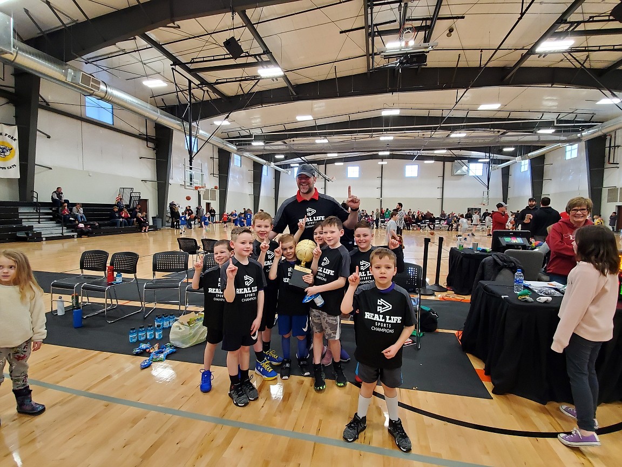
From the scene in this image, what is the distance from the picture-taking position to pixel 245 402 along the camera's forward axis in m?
2.40

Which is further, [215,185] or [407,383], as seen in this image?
[215,185]

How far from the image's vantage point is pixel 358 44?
353 inches

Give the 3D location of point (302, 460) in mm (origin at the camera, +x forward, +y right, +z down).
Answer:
(1869, -58, 1487)

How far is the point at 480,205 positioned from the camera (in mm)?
25625

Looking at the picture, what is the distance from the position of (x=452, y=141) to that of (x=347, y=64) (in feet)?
31.4

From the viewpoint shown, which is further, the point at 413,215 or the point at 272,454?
the point at 413,215

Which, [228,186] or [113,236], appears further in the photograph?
[228,186]

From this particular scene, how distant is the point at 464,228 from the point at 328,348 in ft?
47.3

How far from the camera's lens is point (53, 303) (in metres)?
4.76

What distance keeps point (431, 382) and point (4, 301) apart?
358cm

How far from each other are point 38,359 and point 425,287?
19.5ft

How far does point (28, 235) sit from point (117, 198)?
465 centimetres

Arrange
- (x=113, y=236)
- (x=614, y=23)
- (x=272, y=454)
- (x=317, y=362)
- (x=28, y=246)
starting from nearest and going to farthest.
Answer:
(x=272, y=454) → (x=317, y=362) → (x=614, y=23) → (x=28, y=246) → (x=113, y=236)

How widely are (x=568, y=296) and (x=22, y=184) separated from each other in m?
15.7

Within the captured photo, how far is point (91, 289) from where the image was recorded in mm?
4160

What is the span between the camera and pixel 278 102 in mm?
12469

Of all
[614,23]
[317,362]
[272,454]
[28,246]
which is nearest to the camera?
[272,454]

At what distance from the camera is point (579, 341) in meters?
2.03

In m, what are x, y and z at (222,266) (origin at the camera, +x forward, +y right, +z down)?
(2.45, -0.76, 0.28)

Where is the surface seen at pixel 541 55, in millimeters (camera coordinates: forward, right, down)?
(7965, 6457, -4977)

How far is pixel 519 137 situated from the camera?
1659 centimetres

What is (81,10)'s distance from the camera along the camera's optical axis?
24.5 ft
